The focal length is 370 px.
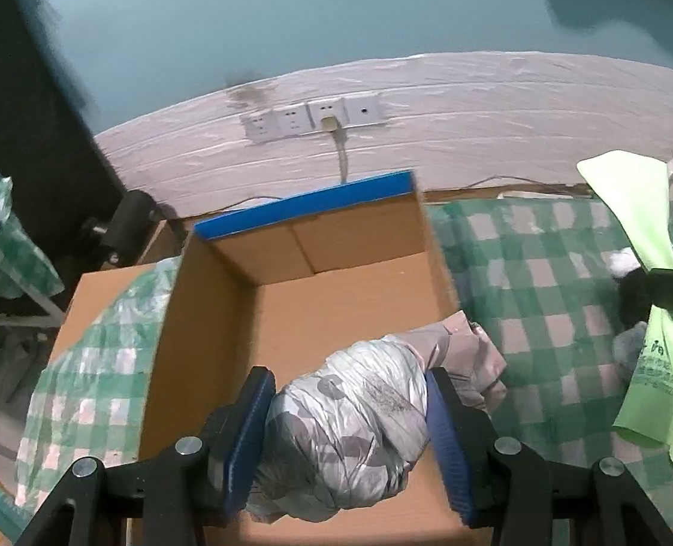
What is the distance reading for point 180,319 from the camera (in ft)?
0.986

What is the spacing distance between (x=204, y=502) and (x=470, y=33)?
0.806 metres

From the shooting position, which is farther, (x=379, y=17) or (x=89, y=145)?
(x=89, y=145)

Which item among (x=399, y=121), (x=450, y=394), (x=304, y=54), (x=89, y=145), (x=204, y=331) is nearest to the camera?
(x=450, y=394)

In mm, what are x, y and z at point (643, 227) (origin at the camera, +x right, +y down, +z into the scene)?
(137, -21, 121)

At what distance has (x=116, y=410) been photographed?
1.203ft

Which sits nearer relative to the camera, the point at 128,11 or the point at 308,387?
the point at 308,387

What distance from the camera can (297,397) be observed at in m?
0.105

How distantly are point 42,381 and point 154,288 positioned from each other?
0.220 metres

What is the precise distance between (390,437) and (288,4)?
2.523 feet

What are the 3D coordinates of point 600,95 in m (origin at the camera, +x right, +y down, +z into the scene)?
(0.612, -0.420, 0.619)

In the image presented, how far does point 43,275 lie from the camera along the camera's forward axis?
553 mm

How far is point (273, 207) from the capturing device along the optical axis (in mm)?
332

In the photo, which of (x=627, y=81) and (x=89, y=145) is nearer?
(x=627, y=81)

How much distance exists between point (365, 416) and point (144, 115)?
99.3 centimetres

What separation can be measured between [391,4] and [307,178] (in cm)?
50.6

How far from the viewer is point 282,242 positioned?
36.7cm

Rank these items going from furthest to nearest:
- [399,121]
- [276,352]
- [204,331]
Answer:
[399,121], [276,352], [204,331]

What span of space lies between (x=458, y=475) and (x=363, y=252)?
317 millimetres

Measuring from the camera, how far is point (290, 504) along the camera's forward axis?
0.094m

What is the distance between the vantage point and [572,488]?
0.059 m

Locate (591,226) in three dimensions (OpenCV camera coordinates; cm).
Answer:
(30.1, -5.7, 35.7)

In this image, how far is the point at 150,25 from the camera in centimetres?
61.2
